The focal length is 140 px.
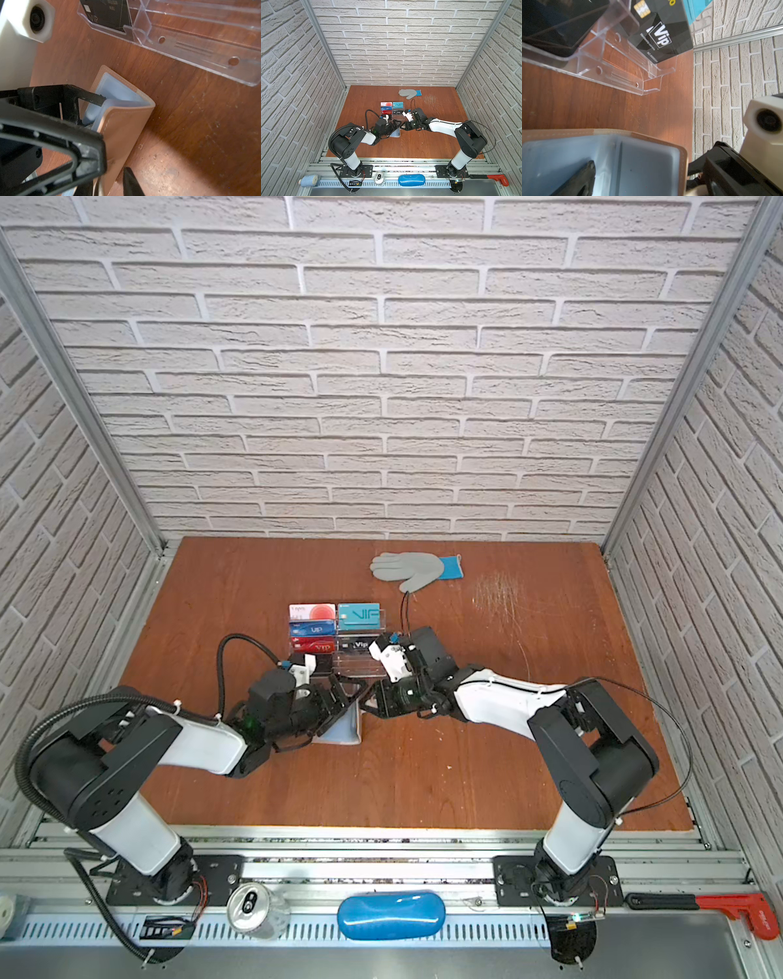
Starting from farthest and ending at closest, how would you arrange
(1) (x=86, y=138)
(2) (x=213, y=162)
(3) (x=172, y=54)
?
(3) (x=172, y=54)
(2) (x=213, y=162)
(1) (x=86, y=138)

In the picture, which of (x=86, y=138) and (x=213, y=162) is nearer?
(x=86, y=138)

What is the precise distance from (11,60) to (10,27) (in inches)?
0.98

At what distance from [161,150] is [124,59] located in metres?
0.105

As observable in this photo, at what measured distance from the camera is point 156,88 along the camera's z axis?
14.7 cm

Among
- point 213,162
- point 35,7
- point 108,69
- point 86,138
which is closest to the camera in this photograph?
point 86,138

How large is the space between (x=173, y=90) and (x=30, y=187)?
127mm

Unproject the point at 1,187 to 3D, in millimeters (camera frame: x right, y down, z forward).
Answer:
(-71, 47, 65)

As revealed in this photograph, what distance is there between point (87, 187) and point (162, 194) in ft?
0.302

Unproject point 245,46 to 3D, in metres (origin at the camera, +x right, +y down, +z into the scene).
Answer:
(0.084, -0.036, 0.118)

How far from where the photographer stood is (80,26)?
0.221 metres

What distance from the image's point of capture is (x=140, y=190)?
0.073m

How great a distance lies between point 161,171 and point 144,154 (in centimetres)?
2.1

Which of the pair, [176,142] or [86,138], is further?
[176,142]

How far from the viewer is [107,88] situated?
180 millimetres

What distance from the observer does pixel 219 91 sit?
123 mm

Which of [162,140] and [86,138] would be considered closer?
[86,138]

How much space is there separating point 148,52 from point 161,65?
0.021m

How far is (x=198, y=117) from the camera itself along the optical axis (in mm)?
127

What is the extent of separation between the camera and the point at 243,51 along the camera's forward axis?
117mm

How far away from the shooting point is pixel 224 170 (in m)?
0.117

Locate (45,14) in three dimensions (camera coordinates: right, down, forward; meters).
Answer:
(-0.075, -0.068, 0.109)

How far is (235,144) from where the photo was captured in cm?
11.6
